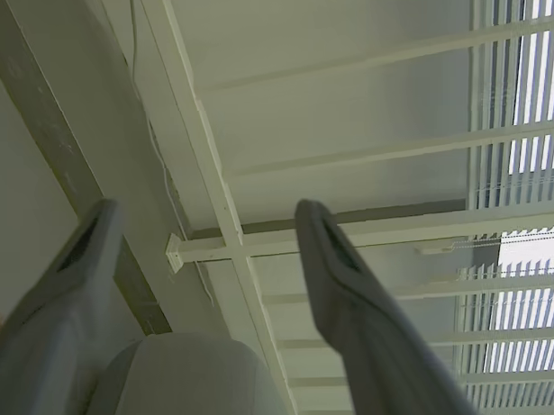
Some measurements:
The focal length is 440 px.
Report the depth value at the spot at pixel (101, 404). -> 67.7 centimetres
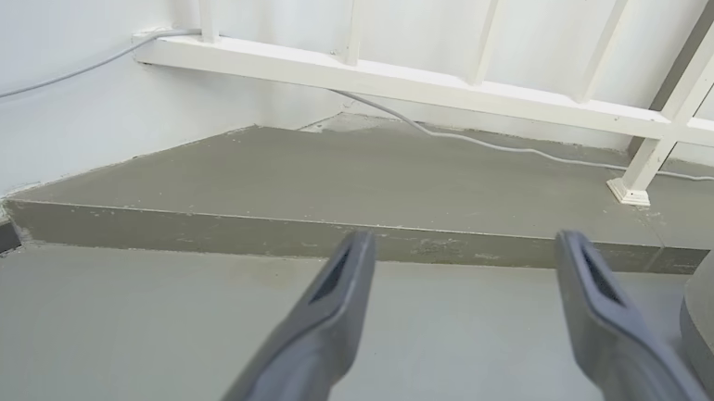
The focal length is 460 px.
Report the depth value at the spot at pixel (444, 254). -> 72.3 centimetres
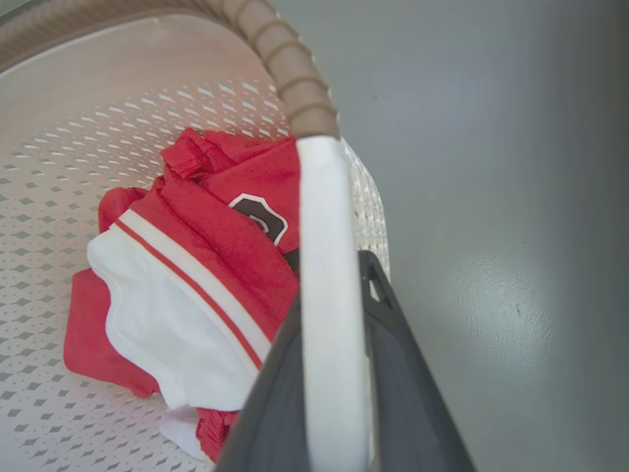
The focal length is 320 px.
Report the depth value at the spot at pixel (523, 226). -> 28.8 centimetres
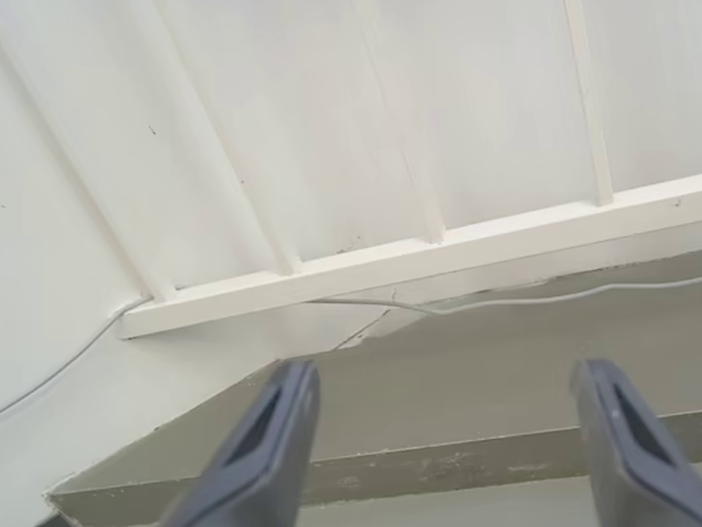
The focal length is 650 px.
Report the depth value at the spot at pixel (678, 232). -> 85.6 centimetres
